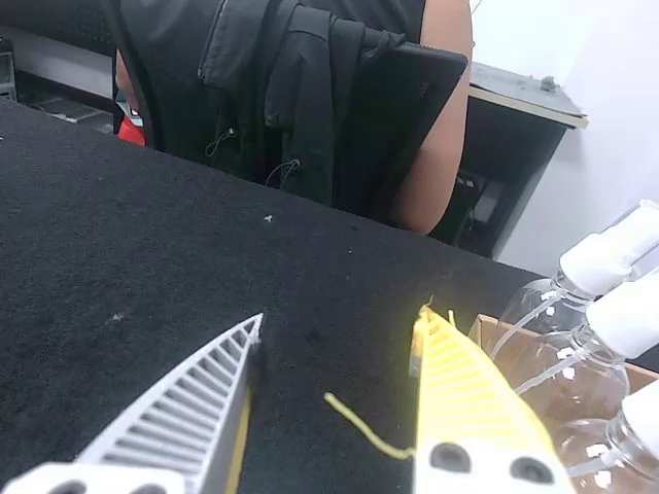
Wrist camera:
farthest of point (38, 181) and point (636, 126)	point (636, 126)
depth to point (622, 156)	1.47 meters
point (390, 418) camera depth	0.26 meters
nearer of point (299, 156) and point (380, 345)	point (380, 345)
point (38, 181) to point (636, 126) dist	1.62 meters
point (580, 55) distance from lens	1.51 meters
